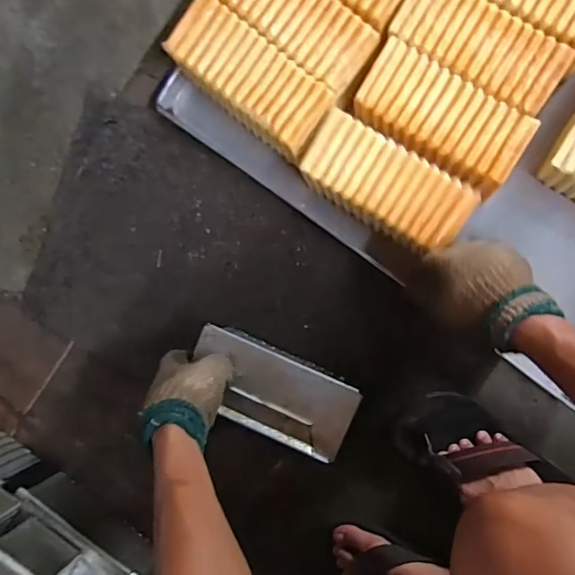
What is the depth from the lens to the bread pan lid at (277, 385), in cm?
56.3
